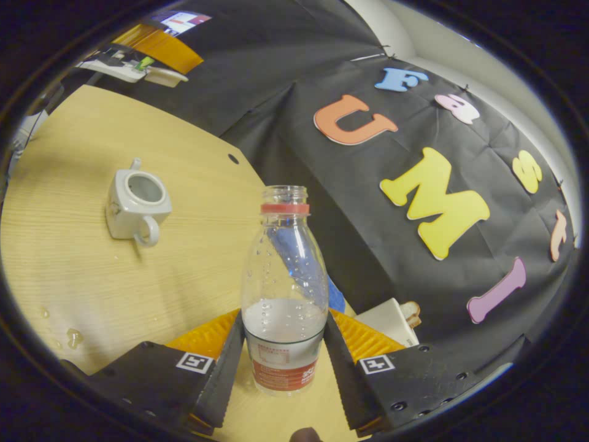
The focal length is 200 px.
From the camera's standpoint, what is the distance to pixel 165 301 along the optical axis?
170 mm

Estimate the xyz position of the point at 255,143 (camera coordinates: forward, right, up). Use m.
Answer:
(0.899, -0.191, 0.438)

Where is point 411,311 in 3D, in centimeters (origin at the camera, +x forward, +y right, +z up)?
(43.0, 34.0, -28.9)

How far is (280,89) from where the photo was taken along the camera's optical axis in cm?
90.3

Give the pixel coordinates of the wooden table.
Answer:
(76,270)

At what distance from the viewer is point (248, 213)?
1.733ft

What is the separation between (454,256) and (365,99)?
87.0 centimetres

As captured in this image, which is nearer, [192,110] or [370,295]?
[370,295]

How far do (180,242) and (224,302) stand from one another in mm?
123

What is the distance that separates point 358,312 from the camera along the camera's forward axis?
1.976 ft

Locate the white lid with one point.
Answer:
(165, 77)

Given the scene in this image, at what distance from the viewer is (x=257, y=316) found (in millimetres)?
102

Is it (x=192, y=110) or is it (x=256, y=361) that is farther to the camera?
(x=192, y=110)

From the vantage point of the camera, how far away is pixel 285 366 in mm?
98

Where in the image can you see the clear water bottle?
(284, 270)

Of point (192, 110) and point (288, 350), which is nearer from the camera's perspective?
point (288, 350)

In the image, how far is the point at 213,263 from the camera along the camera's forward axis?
0.945 feet

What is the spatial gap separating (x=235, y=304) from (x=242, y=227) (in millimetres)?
235

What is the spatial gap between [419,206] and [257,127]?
2.868 feet

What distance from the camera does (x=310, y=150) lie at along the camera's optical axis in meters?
0.768

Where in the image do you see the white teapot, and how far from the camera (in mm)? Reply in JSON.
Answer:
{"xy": [136, 202], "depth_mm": 147}
